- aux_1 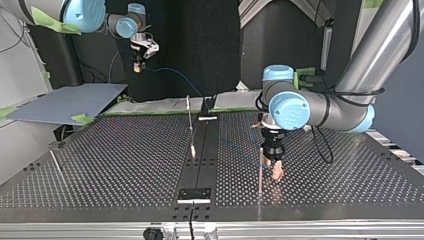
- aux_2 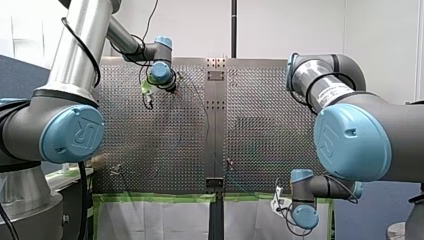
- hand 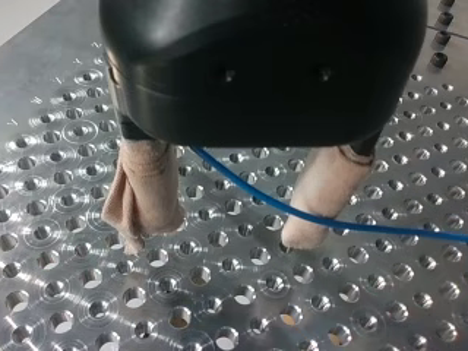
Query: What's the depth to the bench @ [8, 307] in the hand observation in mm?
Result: 167 mm
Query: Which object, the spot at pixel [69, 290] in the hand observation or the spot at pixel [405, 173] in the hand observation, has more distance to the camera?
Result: The spot at pixel [405, 173] in the hand observation
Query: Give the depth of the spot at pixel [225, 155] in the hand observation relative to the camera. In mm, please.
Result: 233 mm
